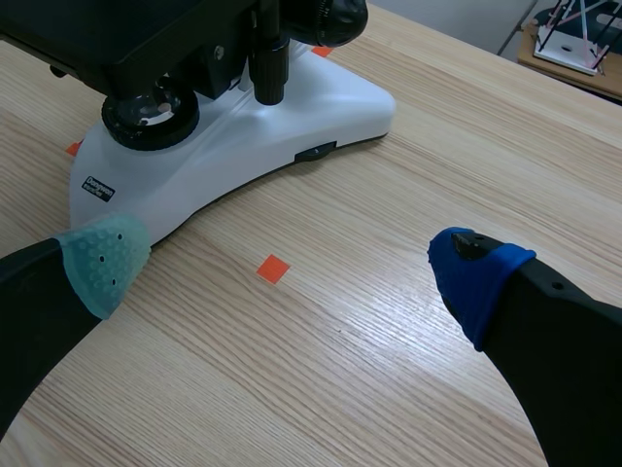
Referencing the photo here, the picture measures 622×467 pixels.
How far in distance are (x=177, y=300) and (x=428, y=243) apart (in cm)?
21.0

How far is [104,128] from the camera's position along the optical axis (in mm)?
273

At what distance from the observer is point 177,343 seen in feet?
0.882

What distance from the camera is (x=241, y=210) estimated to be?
32.8 cm

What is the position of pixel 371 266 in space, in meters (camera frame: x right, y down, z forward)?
(0.045, 0.028, 0.313)

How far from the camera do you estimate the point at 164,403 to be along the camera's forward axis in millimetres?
249

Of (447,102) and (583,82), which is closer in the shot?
(447,102)

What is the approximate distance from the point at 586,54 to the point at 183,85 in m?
1.121

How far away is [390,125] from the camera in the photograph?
0.371 m

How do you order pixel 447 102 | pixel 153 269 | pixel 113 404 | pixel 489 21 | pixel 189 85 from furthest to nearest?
pixel 489 21, pixel 447 102, pixel 153 269, pixel 189 85, pixel 113 404

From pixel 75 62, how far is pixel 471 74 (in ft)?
1.415

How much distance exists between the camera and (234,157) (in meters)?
0.292

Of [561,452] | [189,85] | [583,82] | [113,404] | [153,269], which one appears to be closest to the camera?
[561,452]

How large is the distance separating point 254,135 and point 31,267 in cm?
23.3

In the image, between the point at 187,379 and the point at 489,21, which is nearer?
the point at 187,379

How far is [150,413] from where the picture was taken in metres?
0.246

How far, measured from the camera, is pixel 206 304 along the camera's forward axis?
0.285 meters

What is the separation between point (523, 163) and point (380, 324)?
0.774 ft

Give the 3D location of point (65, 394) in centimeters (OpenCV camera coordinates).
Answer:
(-16.5, 10.7, 24.6)

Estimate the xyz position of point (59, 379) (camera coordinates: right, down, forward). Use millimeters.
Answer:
(-172, 99, 250)

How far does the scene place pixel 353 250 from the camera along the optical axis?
0.319 m

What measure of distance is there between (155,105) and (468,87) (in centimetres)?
34.9

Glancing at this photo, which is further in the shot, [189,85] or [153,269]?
[153,269]
